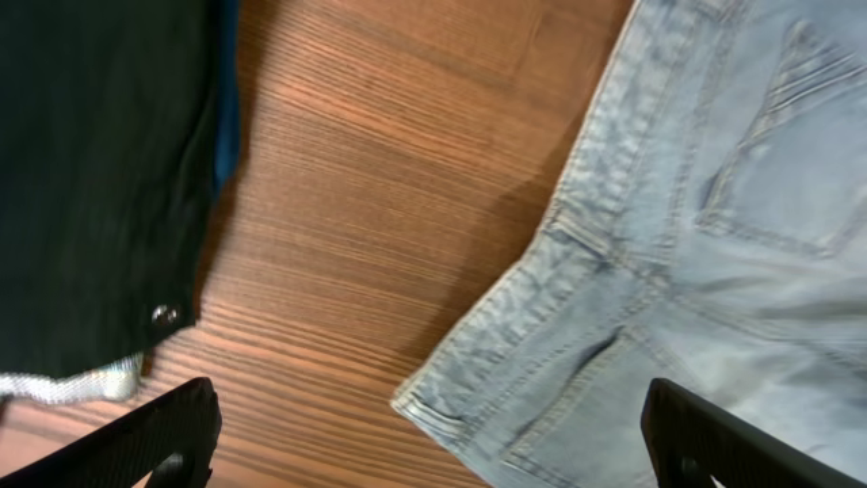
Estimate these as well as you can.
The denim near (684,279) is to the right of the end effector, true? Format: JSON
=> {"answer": true}
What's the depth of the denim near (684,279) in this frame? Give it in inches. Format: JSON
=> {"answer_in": 11.8}
